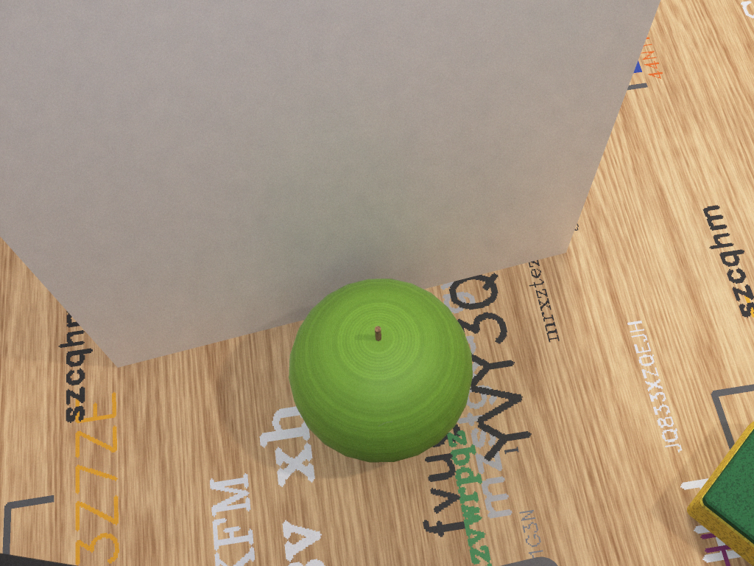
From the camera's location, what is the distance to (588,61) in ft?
0.994

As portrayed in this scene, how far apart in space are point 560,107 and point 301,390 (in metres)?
0.157

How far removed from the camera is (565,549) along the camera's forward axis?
38.3 centimetres

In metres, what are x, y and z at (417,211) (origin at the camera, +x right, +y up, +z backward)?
(0.017, 0.031, -0.367)

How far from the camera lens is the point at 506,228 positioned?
0.404m

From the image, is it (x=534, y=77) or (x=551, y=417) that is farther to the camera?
(x=551, y=417)

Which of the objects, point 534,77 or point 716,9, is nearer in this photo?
point 534,77

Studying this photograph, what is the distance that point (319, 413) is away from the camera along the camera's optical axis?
355mm

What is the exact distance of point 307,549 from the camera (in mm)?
386

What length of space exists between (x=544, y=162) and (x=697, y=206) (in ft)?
0.470

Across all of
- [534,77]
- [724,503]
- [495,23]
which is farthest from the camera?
[724,503]

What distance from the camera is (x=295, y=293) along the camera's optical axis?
40.6 centimetres

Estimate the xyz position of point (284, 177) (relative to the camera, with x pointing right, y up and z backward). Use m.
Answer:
(-0.035, 0.039, -0.317)

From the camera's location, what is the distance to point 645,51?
504 mm

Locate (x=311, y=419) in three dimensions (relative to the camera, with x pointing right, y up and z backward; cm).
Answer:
(-2.8, -5.8, -36.2)

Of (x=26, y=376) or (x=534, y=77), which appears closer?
(x=534, y=77)

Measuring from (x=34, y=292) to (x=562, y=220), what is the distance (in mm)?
276

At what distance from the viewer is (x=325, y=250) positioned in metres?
0.376

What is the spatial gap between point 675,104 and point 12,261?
1.249ft

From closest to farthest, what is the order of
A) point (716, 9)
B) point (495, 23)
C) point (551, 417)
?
point (495, 23) < point (551, 417) < point (716, 9)

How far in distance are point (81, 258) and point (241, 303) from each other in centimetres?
8.9

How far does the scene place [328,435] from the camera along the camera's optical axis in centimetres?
36.0

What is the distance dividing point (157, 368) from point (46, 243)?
0.127 m
